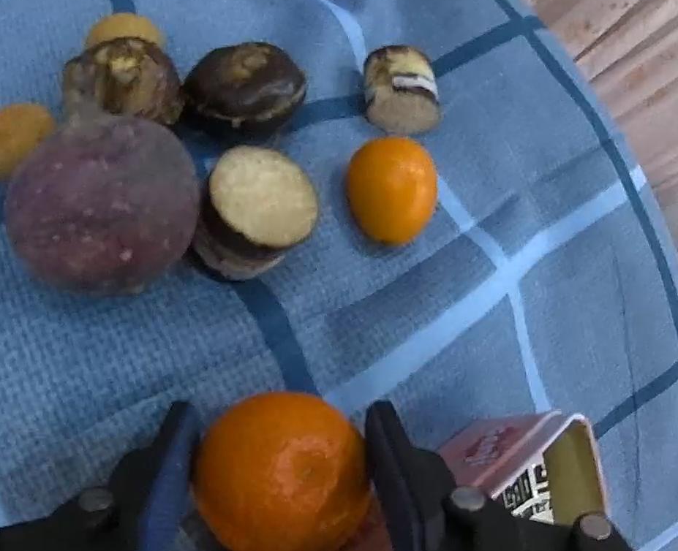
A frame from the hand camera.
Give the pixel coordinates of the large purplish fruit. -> x=102, y=204
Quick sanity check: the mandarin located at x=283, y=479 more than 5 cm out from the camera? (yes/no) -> yes
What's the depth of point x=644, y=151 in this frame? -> 155.4 cm
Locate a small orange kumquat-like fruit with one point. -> x=393, y=190
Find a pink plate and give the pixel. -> pink plate not found
